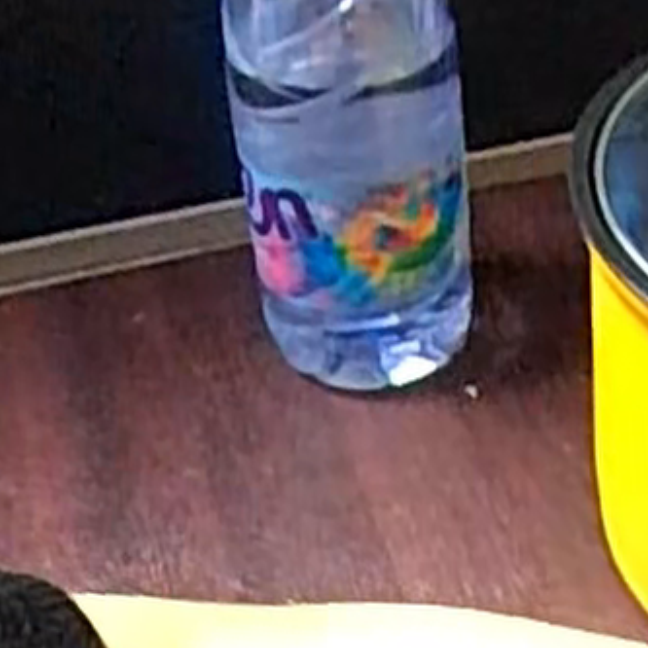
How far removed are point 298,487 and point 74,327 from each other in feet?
0.423

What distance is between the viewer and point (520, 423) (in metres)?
0.485

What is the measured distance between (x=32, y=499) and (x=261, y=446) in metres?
0.076

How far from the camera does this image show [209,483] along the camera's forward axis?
48.5cm

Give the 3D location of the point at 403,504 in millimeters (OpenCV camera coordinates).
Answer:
(25, 56, 470)

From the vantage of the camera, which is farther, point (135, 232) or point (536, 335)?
point (135, 232)

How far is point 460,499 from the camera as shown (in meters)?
0.466

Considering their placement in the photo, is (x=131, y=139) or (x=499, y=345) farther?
(x=131, y=139)

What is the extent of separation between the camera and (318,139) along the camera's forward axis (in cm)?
47.8

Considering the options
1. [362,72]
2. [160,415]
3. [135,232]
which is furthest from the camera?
[135,232]

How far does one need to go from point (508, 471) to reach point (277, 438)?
7.8 cm

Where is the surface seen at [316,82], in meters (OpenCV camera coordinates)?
(-0.002, -0.073, 0.464)

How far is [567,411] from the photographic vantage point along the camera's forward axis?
1.569 ft

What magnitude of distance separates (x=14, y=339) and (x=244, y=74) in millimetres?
161

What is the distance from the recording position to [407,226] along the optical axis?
46.2cm

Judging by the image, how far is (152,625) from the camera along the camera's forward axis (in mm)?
329

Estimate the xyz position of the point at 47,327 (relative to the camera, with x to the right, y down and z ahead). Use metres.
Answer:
(-0.102, 0.001, 0.566)

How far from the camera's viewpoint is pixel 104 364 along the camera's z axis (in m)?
0.538

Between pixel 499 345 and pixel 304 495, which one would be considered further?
pixel 499 345

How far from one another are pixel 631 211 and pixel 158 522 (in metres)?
0.190

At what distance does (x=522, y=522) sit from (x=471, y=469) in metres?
0.027

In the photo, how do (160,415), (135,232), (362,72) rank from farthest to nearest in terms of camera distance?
(135,232), (160,415), (362,72)

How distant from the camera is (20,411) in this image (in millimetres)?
523
